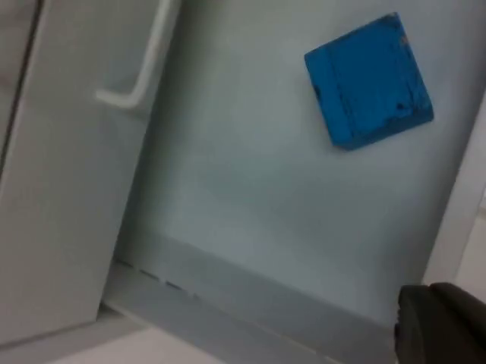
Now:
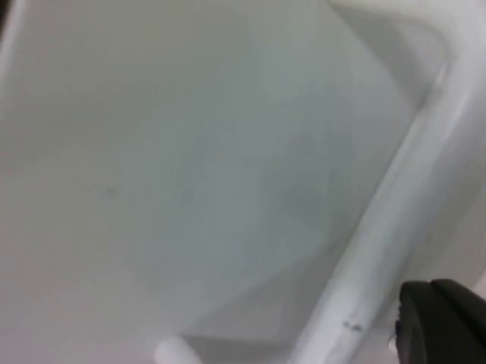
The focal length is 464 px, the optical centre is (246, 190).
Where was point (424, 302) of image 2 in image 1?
on the gripper
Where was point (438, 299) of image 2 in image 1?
on the gripper
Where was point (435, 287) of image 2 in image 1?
on the gripper
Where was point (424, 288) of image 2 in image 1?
on the gripper
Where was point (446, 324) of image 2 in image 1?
on the gripper
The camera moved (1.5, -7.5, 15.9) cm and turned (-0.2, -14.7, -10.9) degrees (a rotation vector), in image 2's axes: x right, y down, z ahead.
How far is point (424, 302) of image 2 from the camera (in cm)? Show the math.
Same point in image 1: it moves with the camera, so can't triangulate
Depth ≈ 10.6 cm
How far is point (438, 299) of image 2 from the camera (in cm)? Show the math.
Same point in image 1: it moves with the camera, so can't triangulate
Depth ≈ 10.7 cm
